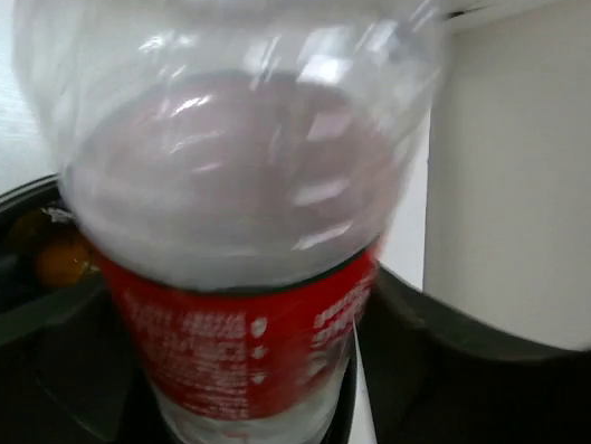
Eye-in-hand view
Given the spot at pixel (x=484, y=245) and the spot at pixel (x=228, y=337), the farther one from the lens is the spot at pixel (x=484, y=245).
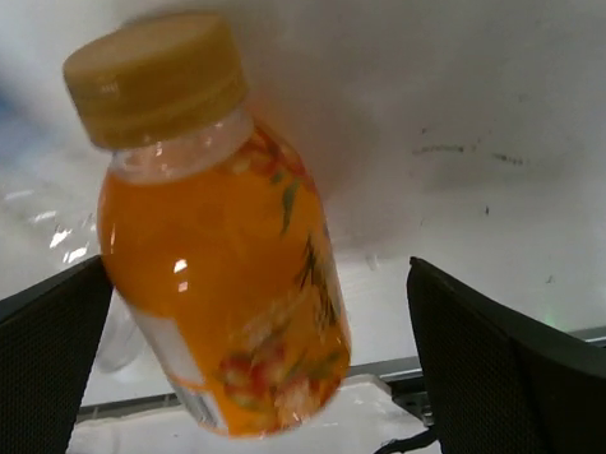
Given the spot at pixel (x=129, y=358) and the spot at pixel (x=186, y=424), the farther one from the lens is the spot at pixel (x=186, y=424).
